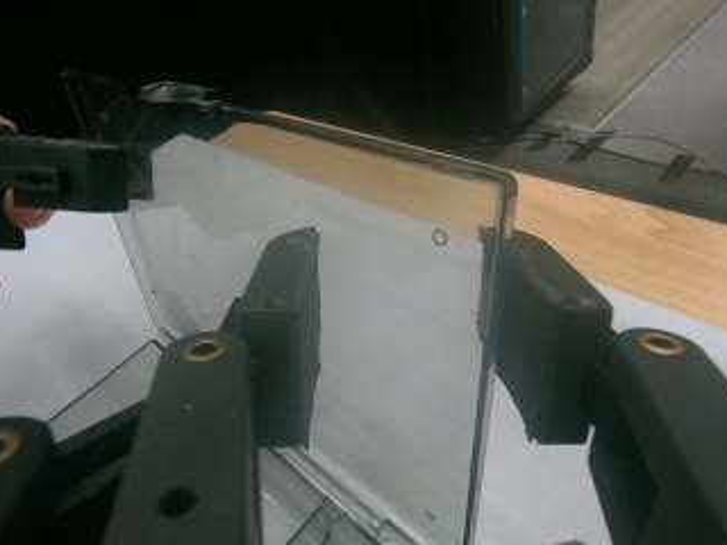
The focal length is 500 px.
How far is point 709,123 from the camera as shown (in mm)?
1499

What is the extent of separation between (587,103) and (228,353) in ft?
6.453

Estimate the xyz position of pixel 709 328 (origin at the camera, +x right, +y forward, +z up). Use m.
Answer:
(0.165, 0.232, -0.027)

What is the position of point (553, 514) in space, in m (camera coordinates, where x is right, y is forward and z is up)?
(0.073, 0.190, -0.094)

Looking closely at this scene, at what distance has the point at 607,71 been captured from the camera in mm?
1881

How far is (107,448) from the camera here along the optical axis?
66 millimetres

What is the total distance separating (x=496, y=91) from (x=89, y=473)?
154.6 centimetres

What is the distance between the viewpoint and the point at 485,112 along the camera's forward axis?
4.901 feet

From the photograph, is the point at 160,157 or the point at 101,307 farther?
the point at 101,307

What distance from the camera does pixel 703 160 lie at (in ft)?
4.537

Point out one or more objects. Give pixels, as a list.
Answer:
- lid (375, 282)

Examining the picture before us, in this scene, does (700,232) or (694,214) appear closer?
(700,232)

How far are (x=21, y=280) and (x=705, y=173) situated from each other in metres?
1.573

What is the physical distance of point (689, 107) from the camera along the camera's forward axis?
1583 mm

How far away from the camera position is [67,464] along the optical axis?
61 mm

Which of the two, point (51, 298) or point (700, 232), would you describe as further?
point (51, 298)

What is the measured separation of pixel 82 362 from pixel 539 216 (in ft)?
1.050

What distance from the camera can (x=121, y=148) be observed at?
18.8 centimetres
